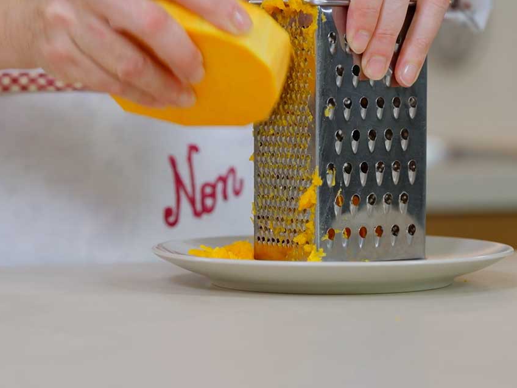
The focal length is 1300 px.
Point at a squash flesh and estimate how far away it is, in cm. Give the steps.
Location: (229, 71)
Opposite edges: (154, 117), (288, 35)
Size in pixels = √((288 - 154)² + (117 - 35)²) = 157 px
Real size ≈ 10.3 cm
Distance = focal length · real size / size in pixels = 1300 · 10.3 / 157 = 85.3 cm
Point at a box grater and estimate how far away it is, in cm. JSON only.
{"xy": [338, 142], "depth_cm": 91.3}
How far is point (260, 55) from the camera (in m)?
0.827
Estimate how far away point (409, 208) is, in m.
0.952
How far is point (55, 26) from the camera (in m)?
0.866
